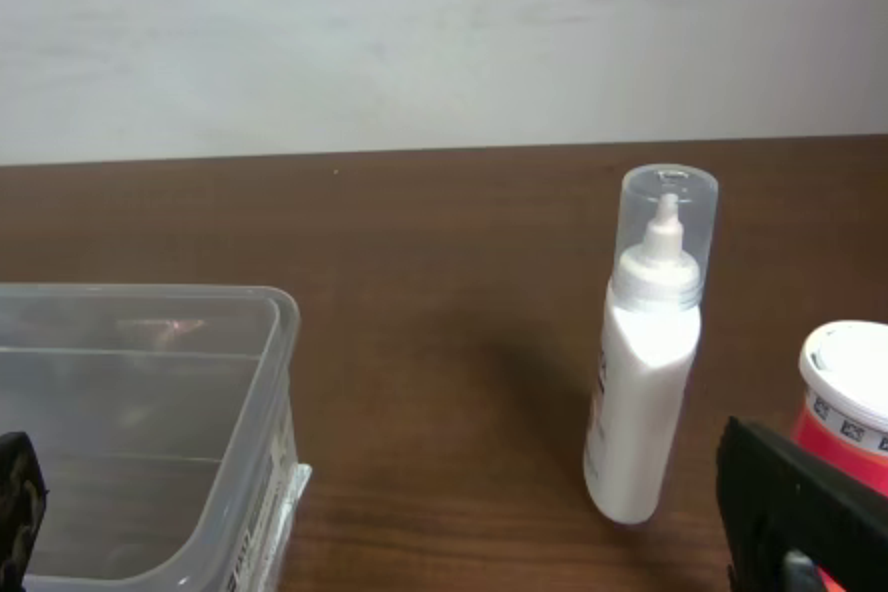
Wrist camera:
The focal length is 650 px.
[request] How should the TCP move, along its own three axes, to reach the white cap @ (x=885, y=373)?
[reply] In the gripper's own frame, the offset from the fingertips to the white cap @ (x=885, y=373) is 15.4 cm to the right, 4.4 cm down and 8.1 cm forward.
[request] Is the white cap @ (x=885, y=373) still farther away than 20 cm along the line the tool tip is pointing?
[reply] No
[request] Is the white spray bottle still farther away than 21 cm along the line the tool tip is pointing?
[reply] No
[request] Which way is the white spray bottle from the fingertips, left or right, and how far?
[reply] Seen from the wrist camera, the white spray bottle is offset from the fingertips by 10.6 cm to the right.
